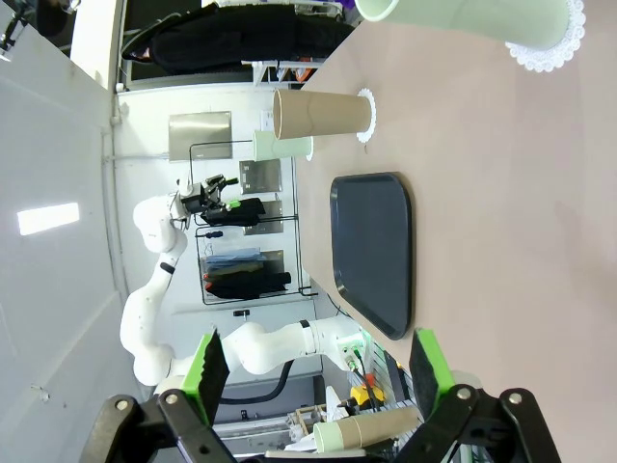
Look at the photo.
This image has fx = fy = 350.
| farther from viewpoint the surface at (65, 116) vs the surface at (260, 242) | the surface at (260, 242) |
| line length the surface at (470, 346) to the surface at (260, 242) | 4.0m |
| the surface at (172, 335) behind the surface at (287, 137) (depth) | 3.6m |
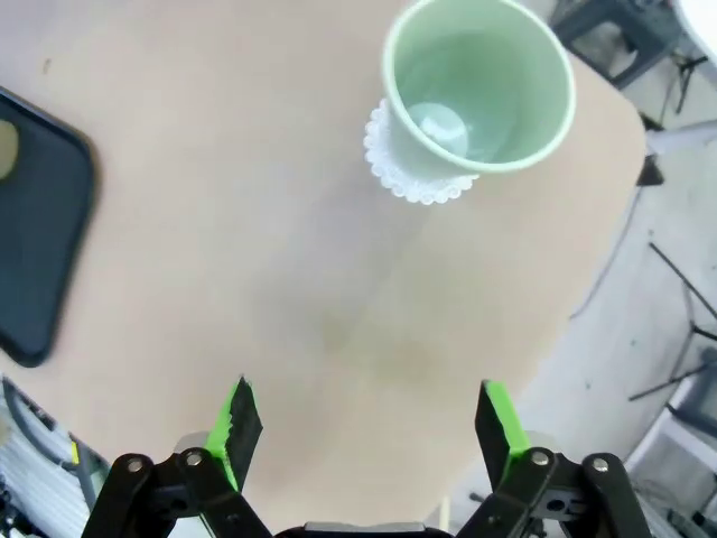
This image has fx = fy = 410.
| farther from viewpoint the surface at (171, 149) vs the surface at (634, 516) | the surface at (171, 149) |
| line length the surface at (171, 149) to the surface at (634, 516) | 0.4m |
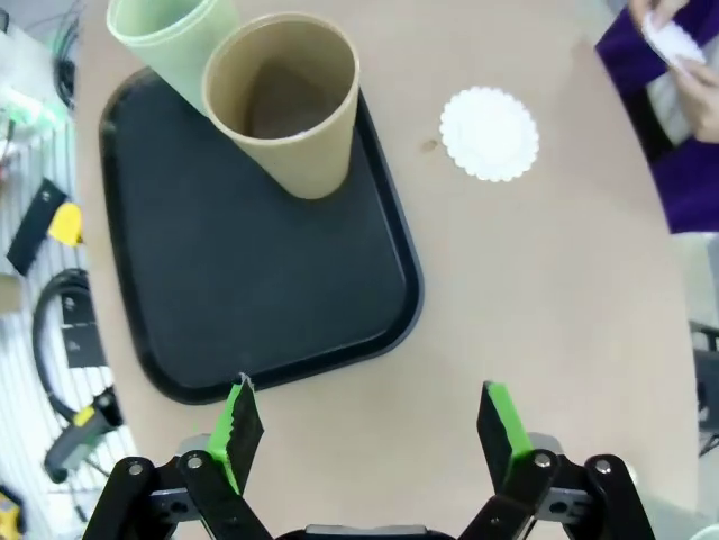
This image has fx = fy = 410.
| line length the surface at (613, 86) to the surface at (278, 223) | 0.4m |
